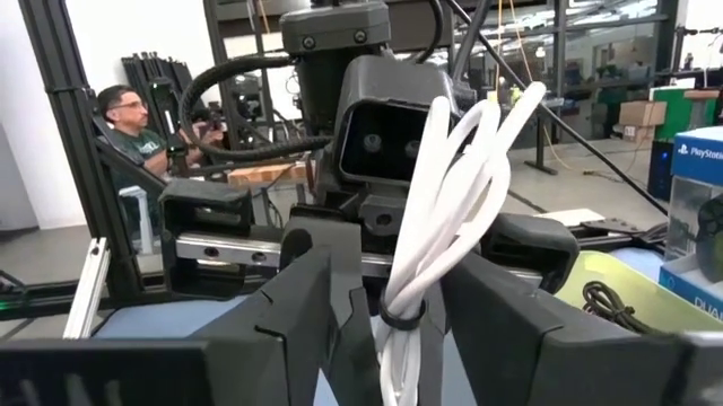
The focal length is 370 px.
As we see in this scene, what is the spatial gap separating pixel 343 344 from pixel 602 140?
196.12 inches

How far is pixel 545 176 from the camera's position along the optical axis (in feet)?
11.443

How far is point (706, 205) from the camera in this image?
316 mm

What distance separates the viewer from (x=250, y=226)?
0.166m

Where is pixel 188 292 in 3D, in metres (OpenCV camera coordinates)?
(-0.077, 0.042, 0.164)

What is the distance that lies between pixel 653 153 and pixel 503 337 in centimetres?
351.5

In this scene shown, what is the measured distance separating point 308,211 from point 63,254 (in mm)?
3558

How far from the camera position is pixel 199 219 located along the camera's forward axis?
16.0cm

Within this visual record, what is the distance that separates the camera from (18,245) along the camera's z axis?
10.542 feet

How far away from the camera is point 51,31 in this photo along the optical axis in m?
0.421

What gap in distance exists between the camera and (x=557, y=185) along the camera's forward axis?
3.193 meters

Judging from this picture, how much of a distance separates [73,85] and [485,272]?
1.753ft

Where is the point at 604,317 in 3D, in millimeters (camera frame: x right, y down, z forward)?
(228, 109, 335)

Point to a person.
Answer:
(129, 129)

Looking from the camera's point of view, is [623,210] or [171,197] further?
[623,210]

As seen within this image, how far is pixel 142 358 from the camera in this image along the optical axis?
0.109 ft

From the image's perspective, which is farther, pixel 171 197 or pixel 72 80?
pixel 72 80

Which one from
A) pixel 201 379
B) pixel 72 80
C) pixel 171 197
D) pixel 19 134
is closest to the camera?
pixel 201 379
